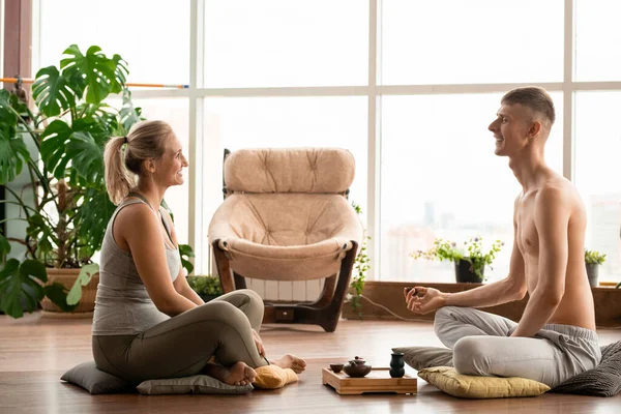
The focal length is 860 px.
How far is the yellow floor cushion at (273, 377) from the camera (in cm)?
298.8
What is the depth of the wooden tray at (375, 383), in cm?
295.1
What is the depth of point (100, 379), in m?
2.953
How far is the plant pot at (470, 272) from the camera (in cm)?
570.1
